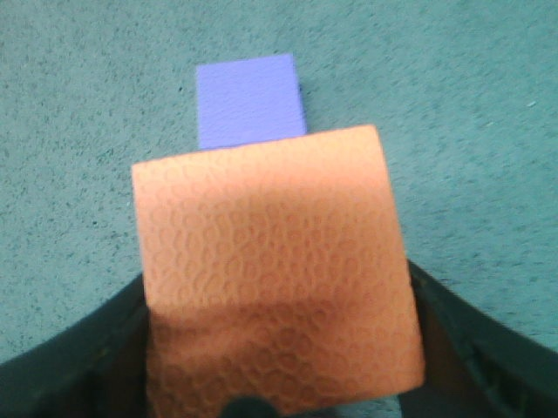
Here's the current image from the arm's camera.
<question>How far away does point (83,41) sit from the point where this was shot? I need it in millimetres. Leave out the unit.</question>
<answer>361</answer>
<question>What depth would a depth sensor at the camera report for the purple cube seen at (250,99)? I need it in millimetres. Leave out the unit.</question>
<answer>248</answer>
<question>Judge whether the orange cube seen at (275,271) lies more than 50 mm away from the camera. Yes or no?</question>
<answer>yes</answer>
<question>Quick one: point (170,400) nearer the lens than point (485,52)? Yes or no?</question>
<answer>yes</answer>
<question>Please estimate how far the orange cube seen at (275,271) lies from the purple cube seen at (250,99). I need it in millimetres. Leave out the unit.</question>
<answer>172</answer>
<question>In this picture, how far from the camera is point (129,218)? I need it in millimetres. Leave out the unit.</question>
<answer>288</answer>
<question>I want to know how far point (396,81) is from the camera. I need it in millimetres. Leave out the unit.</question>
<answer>319</answer>
